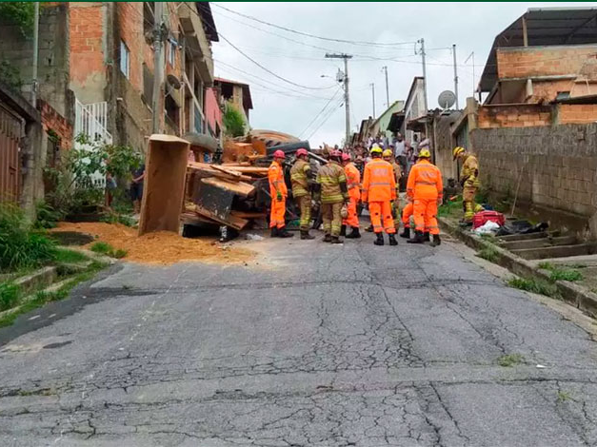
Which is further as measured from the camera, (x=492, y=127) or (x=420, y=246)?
(x=492, y=127)

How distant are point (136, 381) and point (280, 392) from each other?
3.52 feet

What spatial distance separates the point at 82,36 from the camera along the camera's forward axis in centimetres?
1677

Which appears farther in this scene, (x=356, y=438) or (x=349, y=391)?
(x=349, y=391)

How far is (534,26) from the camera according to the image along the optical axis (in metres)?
21.6

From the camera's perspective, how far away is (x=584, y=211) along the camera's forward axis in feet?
31.9

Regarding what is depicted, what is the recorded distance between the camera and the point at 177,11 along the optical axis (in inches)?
1031

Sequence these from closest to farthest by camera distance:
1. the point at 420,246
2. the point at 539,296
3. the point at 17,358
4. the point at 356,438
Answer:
1. the point at 356,438
2. the point at 17,358
3. the point at 539,296
4. the point at 420,246

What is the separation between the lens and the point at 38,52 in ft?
49.8

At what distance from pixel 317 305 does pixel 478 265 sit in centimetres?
351

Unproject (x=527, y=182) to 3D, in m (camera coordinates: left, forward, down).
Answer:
(-4.76, 12.40, -0.86)

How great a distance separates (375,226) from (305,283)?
360cm

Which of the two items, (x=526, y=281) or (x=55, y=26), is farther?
(x=55, y=26)

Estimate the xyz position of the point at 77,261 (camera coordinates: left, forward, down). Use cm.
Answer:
(327, 887, 56)

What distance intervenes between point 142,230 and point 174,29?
17.5 metres

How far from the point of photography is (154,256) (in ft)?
31.5

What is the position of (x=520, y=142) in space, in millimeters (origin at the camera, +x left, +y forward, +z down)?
(-4789, 12849, -1757)

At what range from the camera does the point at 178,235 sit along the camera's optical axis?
11.0 metres

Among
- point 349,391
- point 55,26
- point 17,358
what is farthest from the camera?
point 55,26

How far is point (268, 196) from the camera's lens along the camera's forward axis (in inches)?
481

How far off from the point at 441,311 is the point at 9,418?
3.89 meters

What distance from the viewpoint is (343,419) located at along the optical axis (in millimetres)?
3492

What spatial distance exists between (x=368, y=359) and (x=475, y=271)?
4116 millimetres
